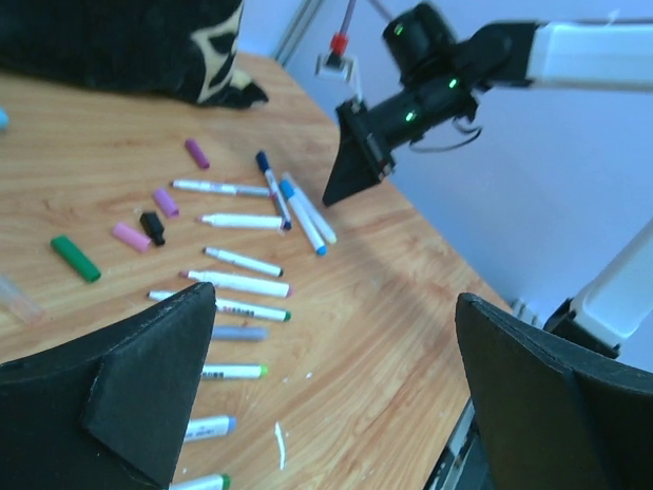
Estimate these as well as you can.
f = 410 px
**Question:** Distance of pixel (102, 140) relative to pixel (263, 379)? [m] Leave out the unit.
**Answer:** 0.287

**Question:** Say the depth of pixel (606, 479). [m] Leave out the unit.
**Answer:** 0.066

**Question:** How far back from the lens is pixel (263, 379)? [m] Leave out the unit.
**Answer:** 0.338

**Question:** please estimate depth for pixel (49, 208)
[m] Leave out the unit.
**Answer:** 0.331

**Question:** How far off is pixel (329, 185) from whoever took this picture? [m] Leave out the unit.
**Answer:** 0.510

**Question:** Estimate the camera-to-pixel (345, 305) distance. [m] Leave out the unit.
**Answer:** 0.464

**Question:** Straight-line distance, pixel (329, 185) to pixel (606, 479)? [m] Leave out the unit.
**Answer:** 0.460

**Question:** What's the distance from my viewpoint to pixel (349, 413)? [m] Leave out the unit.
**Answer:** 0.365

